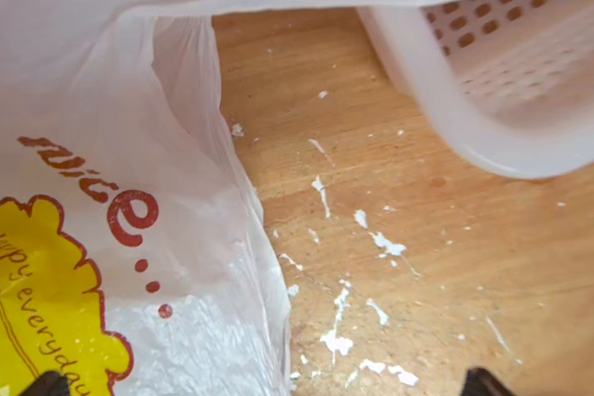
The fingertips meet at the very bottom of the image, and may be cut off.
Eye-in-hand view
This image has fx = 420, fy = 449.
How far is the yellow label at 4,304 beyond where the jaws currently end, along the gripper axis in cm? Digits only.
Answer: 6.6
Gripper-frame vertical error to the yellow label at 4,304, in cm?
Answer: down: 4.2
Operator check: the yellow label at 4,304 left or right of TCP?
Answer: left
